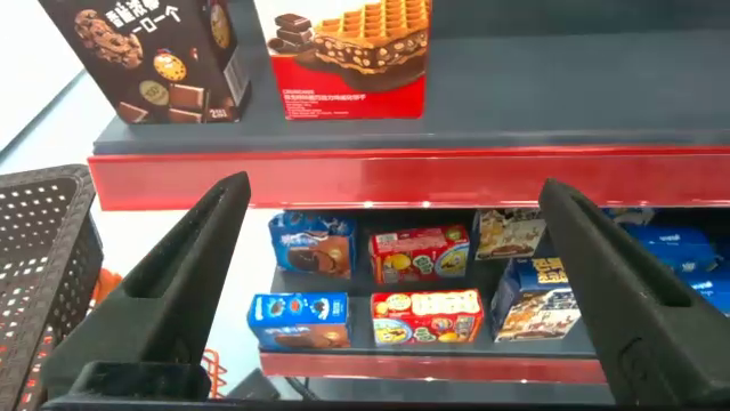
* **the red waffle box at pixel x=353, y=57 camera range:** 22.4 centimetres
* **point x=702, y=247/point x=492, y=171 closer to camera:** point x=492, y=171
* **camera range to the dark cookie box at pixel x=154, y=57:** 22.8 centimetres
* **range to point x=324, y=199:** 25.7 centimetres
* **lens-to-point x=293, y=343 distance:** 53.4 centimetres
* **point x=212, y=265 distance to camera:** 9.8 centimetres
